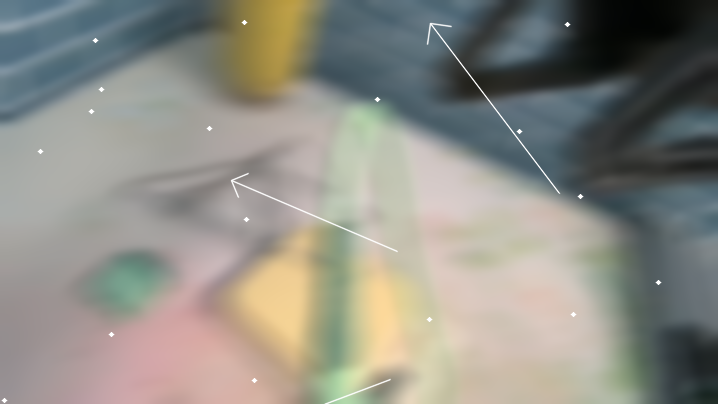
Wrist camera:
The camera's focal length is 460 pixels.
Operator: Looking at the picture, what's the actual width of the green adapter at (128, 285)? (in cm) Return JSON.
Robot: {"result_cm": 5.0}
